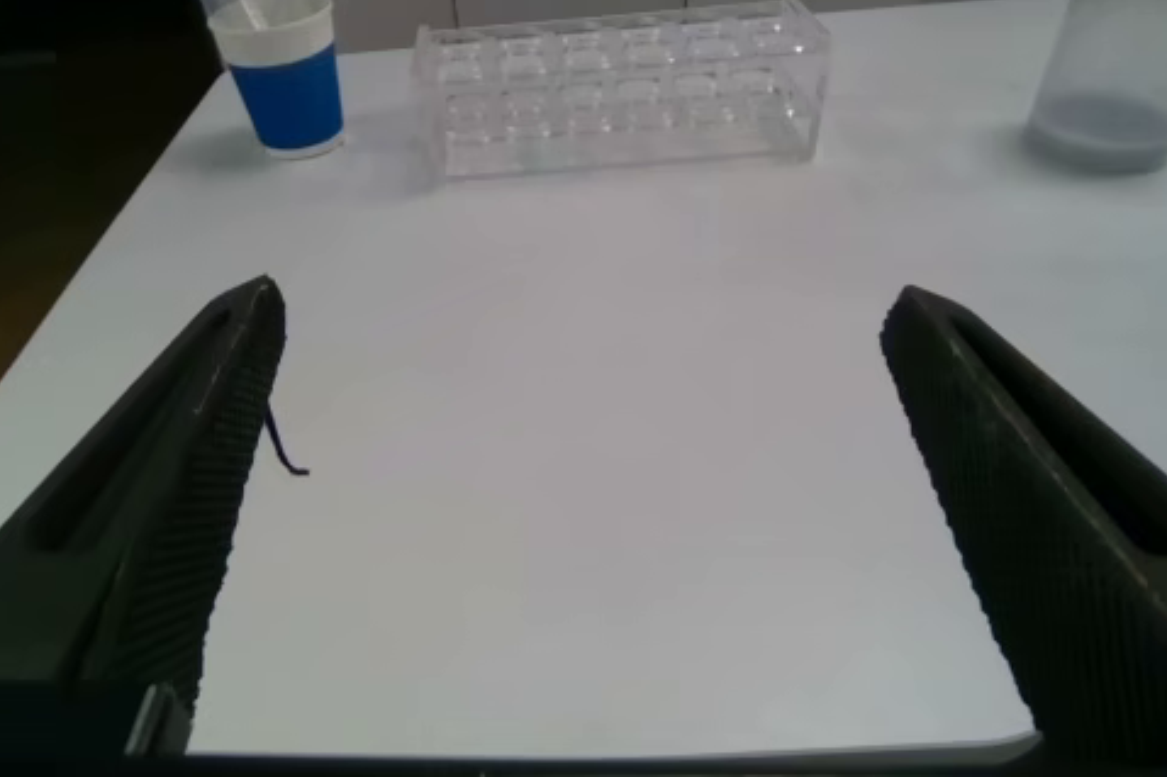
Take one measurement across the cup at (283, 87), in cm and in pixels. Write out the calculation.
Real size ≈ 8.6 cm
Edge pixels: (273, 26), (295, 155)
Apparent size = √((295 − 273)² + (155 − 26)²) = 131 px
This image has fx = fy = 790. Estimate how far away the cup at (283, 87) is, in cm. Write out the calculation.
Depth = focal length × real size ÷ apparent size = 790 × 8.6 ÷ 131 = 51.9 cm
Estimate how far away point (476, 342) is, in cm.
37.7
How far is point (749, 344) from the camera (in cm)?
35.9
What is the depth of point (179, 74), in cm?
284.7
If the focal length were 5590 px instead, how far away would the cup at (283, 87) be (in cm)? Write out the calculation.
Depth = focal length × real size ÷ apparent size = 5590 × 8.6 ÷ 131 = 367.0 cm
